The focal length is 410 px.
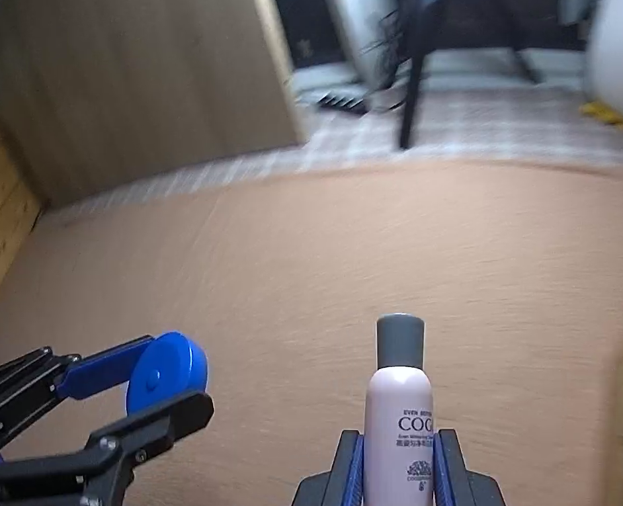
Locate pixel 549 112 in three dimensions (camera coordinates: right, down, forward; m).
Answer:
(0.223, -0.153, 0.340)

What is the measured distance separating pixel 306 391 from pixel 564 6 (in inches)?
16.65

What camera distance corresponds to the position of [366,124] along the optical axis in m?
0.418

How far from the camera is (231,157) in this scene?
0.476 m

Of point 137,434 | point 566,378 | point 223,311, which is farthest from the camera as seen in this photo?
point 223,311

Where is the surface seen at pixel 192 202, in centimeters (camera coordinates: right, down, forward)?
(-13.4, -6.0, 44.4)

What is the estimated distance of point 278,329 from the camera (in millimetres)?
282

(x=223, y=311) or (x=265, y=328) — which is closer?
(x=265, y=328)

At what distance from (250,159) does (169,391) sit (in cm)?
34.6

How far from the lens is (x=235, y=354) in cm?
28.3

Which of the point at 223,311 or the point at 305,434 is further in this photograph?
the point at 223,311

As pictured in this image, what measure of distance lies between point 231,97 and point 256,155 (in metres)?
0.075

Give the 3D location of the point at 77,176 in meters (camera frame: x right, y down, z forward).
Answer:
(-0.392, -0.143, 0.592)

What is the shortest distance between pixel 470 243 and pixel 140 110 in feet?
1.395

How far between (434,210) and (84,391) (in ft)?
0.847

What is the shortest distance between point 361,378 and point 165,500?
163 mm

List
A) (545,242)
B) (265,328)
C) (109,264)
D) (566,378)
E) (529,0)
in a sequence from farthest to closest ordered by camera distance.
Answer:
(109,264), (529,0), (265,328), (545,242), (566,378)

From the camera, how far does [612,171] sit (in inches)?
10.42

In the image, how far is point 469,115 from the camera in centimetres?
37.3

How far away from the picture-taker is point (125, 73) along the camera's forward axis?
43.4cm

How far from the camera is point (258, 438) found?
23.4 cm

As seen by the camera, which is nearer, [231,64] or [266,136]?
[231,64]

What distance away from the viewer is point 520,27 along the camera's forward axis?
36.7cm
